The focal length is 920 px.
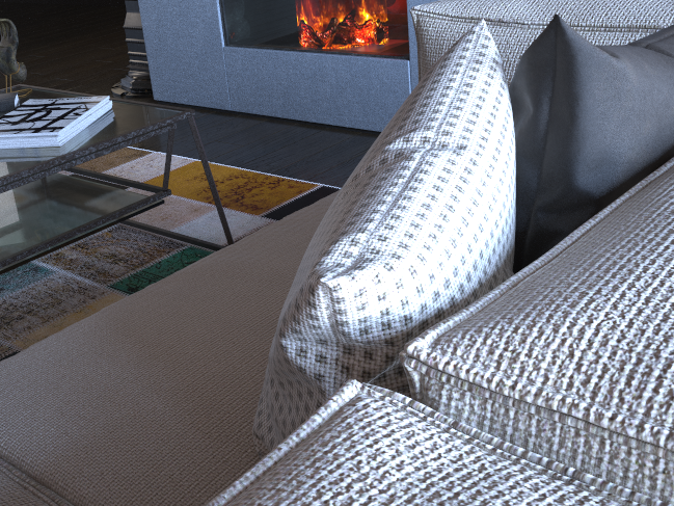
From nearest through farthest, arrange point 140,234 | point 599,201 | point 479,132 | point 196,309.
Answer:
point 479,132 → point 599,201 → point 196,309 → point 140,234

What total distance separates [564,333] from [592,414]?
0.21ft

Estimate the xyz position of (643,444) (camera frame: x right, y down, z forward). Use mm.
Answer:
(165, 103, 517)

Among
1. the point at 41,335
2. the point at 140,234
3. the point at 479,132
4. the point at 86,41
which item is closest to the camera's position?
the point at 479,132

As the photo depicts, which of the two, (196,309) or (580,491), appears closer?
(580,491)

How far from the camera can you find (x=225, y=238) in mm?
2464

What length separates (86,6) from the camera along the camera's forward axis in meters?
7.03

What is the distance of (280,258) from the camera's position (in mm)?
1376

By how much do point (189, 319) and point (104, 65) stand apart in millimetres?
3903

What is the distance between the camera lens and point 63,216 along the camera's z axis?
2.18 meters

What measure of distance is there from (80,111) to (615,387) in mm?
1805

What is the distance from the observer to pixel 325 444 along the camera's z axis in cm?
51

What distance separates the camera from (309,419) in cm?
55

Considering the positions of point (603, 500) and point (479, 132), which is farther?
point (479, 132)

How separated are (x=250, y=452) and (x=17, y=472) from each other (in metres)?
0.27

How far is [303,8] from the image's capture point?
3249 millimetres

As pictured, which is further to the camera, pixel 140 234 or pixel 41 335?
pixel 140 234

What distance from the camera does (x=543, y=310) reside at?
608mm

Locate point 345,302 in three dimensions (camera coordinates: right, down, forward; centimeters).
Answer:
(1, 3, 63)

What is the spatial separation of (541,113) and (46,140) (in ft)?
4.49

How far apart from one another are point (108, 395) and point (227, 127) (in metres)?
2.52

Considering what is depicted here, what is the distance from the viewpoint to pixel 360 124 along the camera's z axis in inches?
128

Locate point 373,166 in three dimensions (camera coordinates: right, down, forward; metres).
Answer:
(0.03, -0.08, 0.81)
